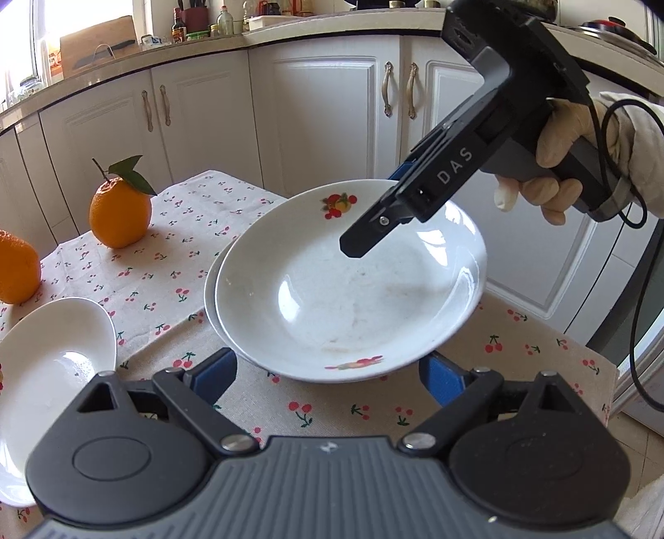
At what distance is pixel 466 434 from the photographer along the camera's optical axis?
2.33 inches

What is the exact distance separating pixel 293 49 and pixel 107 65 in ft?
1.88

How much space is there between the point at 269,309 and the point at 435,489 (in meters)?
0.15

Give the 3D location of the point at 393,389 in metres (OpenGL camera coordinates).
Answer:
(0.040, -0.068, -0.178)

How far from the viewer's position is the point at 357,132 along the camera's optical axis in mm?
799

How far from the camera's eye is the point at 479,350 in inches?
7.67

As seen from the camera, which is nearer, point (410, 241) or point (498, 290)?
point (410, 241)

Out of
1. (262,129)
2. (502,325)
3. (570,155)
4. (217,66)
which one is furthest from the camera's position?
(262,129)

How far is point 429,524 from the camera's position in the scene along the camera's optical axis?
3.7 centimetres

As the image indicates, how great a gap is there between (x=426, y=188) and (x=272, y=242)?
0.407 ft

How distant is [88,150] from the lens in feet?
2.19

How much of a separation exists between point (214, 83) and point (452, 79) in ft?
2.58

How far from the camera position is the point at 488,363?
0.19m

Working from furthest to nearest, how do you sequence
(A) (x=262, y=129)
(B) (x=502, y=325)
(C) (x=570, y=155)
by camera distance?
(A) (x=262, y=129), (B) (x=502, y=325), (C) (x=570, y=155)

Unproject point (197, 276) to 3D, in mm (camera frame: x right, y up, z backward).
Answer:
(-121, 3, -269)

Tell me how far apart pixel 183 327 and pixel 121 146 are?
2.901 feet

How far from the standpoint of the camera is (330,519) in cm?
4.0

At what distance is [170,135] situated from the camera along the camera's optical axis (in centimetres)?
86.0

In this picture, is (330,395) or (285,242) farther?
(285,242)

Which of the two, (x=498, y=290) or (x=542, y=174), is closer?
(x=542, y=174)

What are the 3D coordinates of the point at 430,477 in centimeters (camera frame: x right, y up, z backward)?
(2.0, -3.8, -4.9)

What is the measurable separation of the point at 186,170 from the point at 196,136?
126 mm

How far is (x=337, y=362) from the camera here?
0.498 ft
